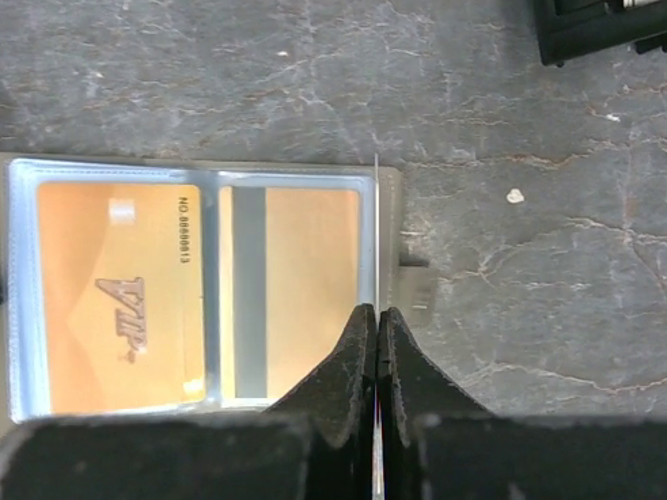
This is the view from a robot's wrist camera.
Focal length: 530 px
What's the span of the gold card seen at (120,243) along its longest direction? ~8.5 cm
